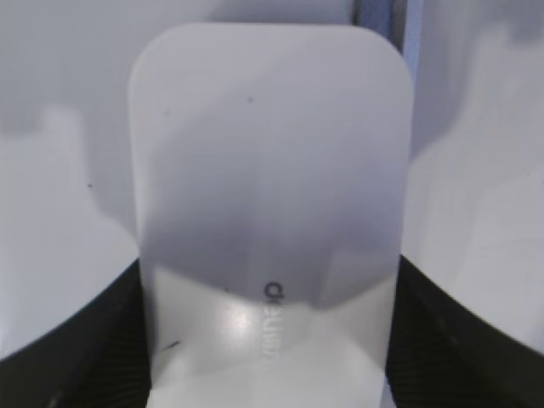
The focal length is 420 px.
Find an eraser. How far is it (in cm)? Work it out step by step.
Location: (268, 144)
Edge pixels: (137, 215), (402, 215)
Size in pixels = 402 - 137 = 265 px
True size ~ 5.9 cm
Distance = focal length * true size / size in pixels = 420 * 5.9 / 265 = 9.4 cm
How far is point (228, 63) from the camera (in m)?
0.086
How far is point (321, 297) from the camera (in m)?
0.099
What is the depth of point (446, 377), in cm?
7.4
